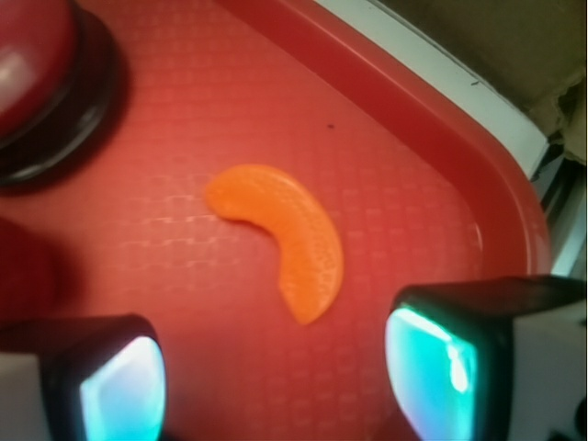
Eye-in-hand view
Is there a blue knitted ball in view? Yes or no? No.
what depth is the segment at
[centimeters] 10.2 cm.
